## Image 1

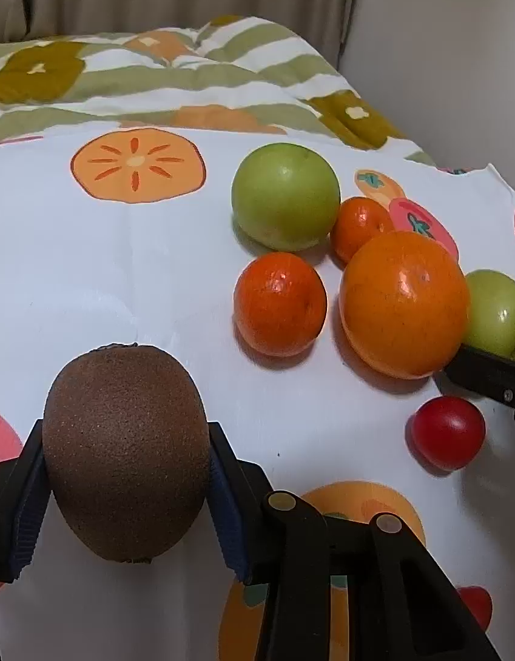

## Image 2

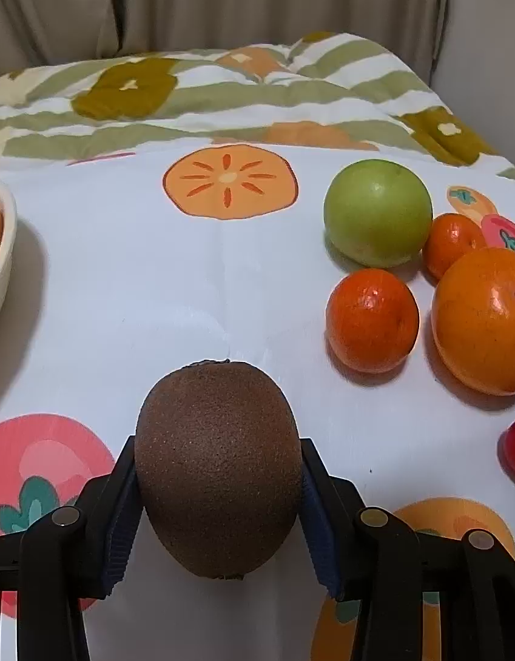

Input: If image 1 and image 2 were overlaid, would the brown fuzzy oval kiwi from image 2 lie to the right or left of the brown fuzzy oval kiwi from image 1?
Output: right
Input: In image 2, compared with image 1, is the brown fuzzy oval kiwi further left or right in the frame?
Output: right
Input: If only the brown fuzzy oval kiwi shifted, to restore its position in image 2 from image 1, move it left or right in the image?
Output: right
